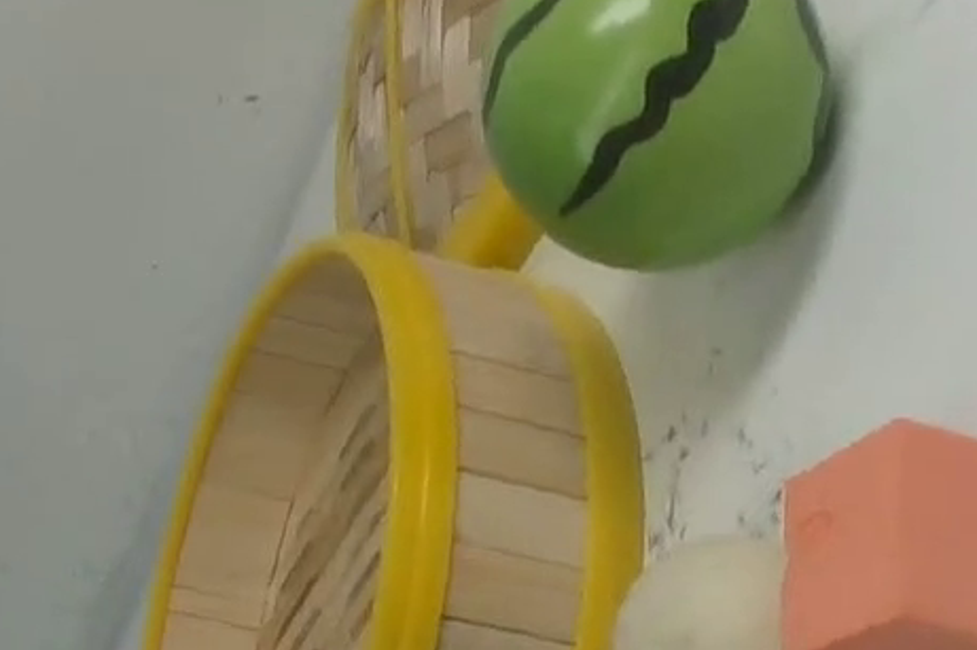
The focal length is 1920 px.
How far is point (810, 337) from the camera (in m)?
0.42
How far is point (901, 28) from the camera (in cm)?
40.7
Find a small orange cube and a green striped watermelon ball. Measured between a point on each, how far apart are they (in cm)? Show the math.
Small orange cube: pixel (922, 513), depth ≈ 32.1 cm
Green striped watermelon ball: pixel (660, 79), depth ≈ 39.0 cm
Gap across the image ≈ 9.7 cm
Depth gap = 39.0 - 32.1 = 6.9 cm
Total distance = √(gap across the image² + depth gap²) = √(9.7² + 6.9²) = 11.9 cm
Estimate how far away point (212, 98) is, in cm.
78.5
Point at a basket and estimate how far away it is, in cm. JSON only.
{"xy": [405, 538], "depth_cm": 44.9}
